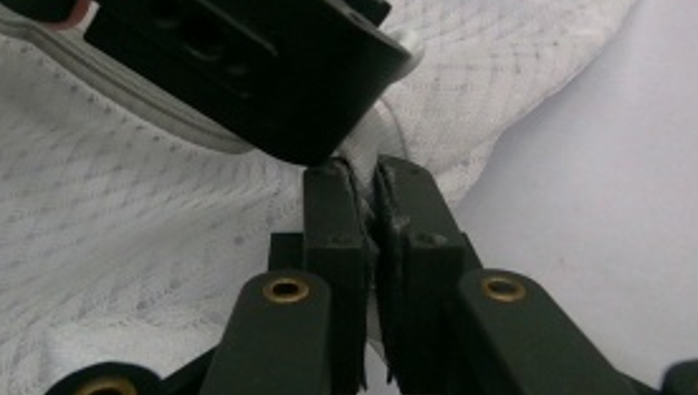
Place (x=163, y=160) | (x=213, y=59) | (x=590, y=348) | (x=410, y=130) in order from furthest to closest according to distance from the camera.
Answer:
(x=163, y=160), (x=410, y=130), (x=213, y=59), (x=590, y=348)

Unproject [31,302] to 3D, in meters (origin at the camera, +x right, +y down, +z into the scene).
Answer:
(-0.070, 0.023, 0.119)

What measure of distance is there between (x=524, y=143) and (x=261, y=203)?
82mm

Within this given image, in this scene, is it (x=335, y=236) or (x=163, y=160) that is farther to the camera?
(x=163, y=160)

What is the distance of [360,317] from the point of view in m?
0.08

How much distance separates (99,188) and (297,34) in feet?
0.25

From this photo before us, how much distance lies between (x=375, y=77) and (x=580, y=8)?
0.12 m

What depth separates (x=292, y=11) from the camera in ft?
0.32

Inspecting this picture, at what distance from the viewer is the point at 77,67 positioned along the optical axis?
0.16 m

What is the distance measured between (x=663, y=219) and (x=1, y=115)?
19.2 cm

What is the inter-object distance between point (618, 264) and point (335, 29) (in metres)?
0.10

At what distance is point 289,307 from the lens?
68 millimetres

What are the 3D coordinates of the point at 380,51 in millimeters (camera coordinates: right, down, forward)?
(6, -28, 104)

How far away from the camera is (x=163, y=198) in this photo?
0.459ft

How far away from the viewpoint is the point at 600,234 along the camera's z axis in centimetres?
14.9

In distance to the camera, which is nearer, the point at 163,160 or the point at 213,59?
the point at 213,59

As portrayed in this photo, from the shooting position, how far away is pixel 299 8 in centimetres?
9.8

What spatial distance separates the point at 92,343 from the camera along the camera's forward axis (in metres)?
0.11

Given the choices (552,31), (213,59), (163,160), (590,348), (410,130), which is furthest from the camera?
(552,31)

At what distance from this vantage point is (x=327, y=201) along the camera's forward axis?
92 millimetres

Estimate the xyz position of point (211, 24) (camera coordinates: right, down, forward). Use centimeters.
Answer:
(-2.6, -3.2, 10.1)

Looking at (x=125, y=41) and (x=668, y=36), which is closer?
(x=125, y=41)

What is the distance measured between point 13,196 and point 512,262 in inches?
5.18
